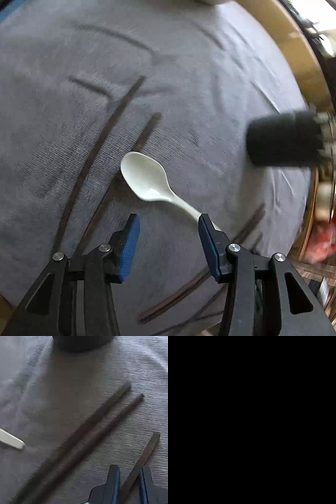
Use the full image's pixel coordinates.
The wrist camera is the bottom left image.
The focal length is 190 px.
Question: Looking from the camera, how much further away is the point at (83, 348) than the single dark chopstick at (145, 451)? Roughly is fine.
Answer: 2 inches

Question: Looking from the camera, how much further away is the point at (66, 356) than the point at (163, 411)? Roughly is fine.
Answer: 2 inches

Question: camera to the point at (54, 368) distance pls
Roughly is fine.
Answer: 7 inches

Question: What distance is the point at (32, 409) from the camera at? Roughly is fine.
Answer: 7 inches

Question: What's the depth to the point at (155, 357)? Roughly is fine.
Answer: 7 inches

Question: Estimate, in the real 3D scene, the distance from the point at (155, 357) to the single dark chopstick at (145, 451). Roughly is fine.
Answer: 4 inches

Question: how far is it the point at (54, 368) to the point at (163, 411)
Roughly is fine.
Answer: 4 inches

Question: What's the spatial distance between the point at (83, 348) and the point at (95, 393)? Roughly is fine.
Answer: 2 inches

